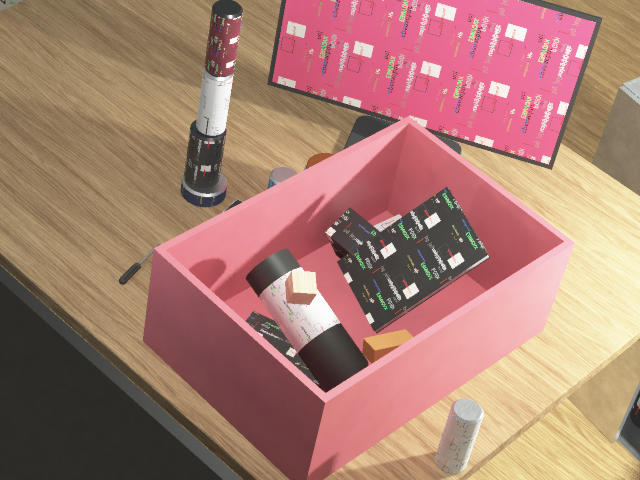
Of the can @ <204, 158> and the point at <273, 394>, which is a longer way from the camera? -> My answer is the can @ <204, 158>.
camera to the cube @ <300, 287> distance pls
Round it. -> Maybe 2.7m.
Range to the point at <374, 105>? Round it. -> Somewhere near 3.2m.
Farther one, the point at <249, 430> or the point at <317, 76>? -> the point at <317, 76>
